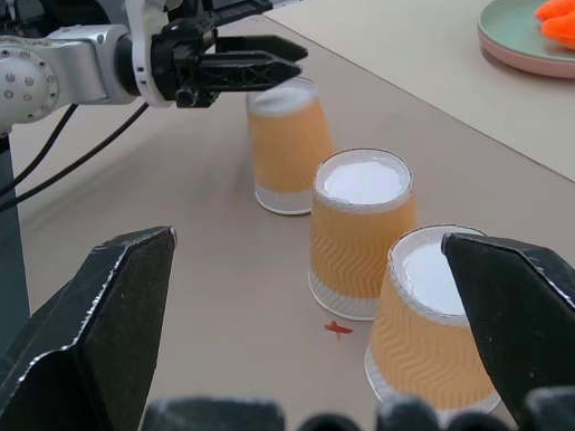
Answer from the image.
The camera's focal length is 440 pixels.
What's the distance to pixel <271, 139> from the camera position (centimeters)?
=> 32.3 cm
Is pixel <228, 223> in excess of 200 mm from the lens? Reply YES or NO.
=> YES
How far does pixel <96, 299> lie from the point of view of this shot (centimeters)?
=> 6.3 cm
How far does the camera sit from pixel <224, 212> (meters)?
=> 0.361 m
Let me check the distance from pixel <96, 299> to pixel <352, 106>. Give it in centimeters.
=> 43.6 cm
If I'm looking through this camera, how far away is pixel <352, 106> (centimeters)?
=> 46.8 cm
